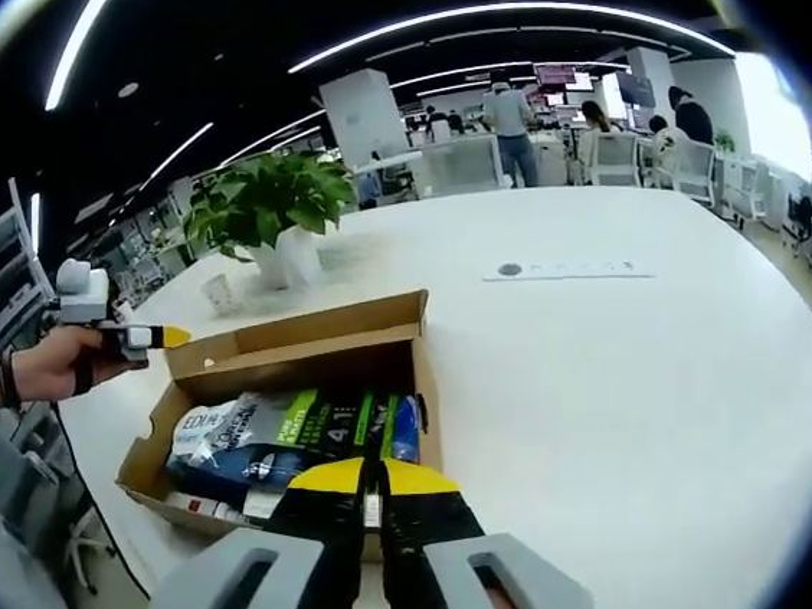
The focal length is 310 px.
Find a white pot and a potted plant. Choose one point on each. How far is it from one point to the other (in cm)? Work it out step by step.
White pot: at (290, 264), depth ≈ 64.1 cm
Potted plant: at (267, 206), depth ≈ 54.5 cm
Difference across the image ≈ 10.5 cm
Depth difference = 64.1 - 54.5 = 9.6 cm
Distance = √(difference across the image² + depth difference²) = √(10.5² + 9.6²) = 14.2 cm
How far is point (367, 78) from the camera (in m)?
4.176
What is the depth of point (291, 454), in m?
0.202
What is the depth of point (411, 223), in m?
0.811
